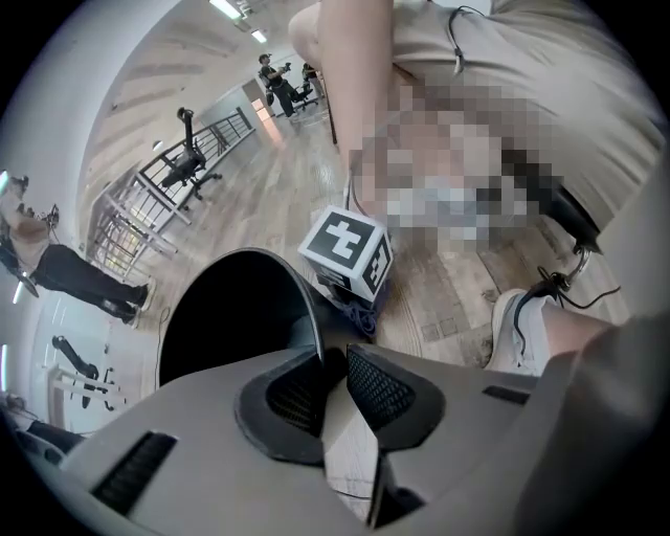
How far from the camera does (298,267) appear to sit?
0.444 meters

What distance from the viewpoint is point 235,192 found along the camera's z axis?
3.342 ft

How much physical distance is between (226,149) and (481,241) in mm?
4876

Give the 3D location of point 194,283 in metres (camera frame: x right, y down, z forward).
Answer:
(-0.171, 0.018, 0.153)

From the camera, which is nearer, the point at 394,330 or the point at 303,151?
the point at 394,330

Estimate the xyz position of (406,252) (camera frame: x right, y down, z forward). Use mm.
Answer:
(169, -38, 358)

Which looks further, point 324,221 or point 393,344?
point 393,344

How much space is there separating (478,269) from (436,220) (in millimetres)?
148

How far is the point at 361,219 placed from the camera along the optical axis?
15.5 cm

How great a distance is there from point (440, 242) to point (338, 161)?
24.83 inches

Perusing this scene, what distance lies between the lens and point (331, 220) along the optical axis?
0.161 meters

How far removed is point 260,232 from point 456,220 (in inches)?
25.80

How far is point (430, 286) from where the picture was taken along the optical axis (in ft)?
0.996

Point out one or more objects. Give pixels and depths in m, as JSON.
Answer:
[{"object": "cloth", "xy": [357, 312], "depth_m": 0.274}, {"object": "bin", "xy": [230, 314], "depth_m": 0.187}]

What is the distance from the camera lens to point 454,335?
24.4cm

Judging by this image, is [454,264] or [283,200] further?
[283,200]

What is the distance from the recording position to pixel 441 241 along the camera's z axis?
0.340 m

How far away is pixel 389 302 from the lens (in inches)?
12.55
